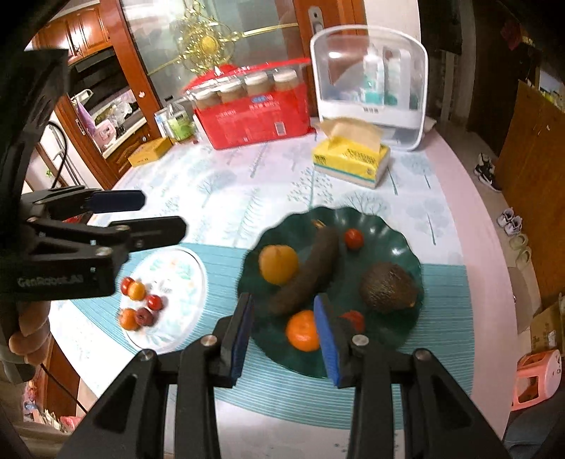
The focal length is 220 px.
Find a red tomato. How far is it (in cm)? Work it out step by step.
Position in the image: (354, 239)
Opposite edges: (354, 228), (354, 250)
Span in pixels = 250 - 228 = 22 px
True span ≈ 3.0 cm
Distance from the camera = focal length · true span / span in pixels = 220 · 3.0 / 22 = 30.0 cm
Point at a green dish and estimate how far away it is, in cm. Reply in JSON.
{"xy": [385, 244], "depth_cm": 28.0}
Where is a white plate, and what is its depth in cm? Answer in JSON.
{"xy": [173, 273], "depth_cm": 33.9}
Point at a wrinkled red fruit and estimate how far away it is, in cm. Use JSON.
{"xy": [144, 317], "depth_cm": 27.2}
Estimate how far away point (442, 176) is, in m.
0.36
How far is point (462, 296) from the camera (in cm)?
22.3
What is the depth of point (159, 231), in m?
0.12
